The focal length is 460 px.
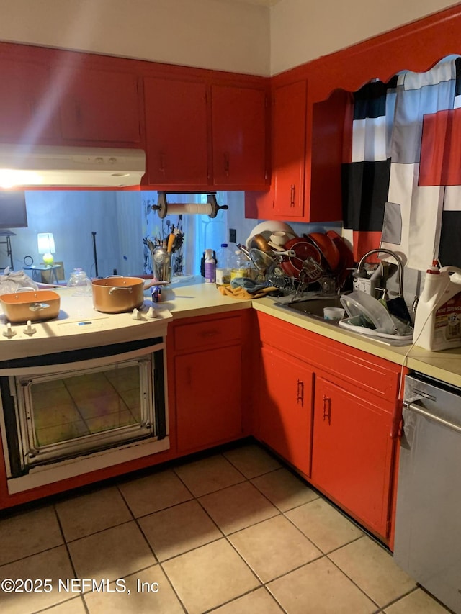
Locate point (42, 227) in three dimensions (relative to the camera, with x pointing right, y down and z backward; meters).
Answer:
(-2.47, -1.04, -6.00)

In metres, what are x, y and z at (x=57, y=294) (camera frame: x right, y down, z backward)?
(-0.87, -0.07, -2.29)

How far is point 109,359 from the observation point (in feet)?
6.77

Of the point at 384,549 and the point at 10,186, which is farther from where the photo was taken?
the point at 10,186

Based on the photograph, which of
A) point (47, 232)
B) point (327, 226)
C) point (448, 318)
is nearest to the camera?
point (448, 318)

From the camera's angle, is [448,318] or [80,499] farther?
[80,499]

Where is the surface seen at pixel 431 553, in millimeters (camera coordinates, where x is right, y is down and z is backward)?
(699, 858, -1584)

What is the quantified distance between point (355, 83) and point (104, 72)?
1.19 metres

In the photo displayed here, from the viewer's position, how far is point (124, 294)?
85.3 inches

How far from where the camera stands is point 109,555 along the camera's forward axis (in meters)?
1.86

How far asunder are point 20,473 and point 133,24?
7.14 feet

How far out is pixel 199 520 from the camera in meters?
2.06

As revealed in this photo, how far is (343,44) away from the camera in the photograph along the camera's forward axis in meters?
2.12

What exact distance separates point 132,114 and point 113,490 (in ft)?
6.19

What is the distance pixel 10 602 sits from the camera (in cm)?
164

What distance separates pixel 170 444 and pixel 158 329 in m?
0.65

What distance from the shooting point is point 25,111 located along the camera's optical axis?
2.07m

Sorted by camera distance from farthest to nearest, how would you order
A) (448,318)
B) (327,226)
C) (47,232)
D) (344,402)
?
1. (47,232)
2. (327,226)
3. (344,402)
4. (448,318)

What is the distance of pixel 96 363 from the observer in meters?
2.04

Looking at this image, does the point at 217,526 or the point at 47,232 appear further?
the point at 47,232

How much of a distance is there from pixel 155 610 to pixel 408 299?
1689 mm

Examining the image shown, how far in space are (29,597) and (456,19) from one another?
8.58 ft

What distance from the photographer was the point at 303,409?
218 cm
